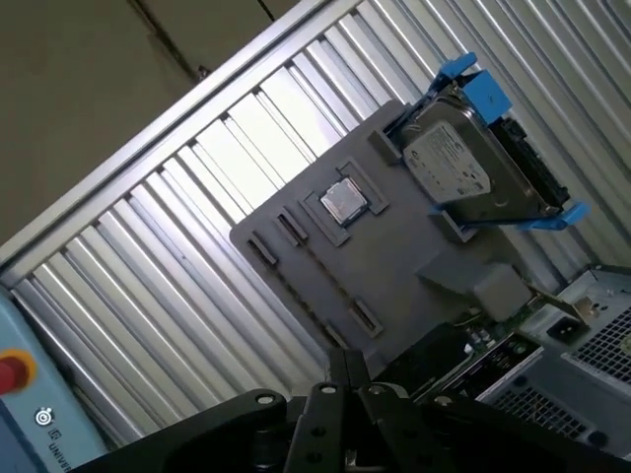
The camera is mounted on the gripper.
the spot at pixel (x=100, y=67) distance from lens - 108.9 centimetres.
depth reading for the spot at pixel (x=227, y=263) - 37.2 centimetres.
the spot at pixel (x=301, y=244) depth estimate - 36.4 centimetres.
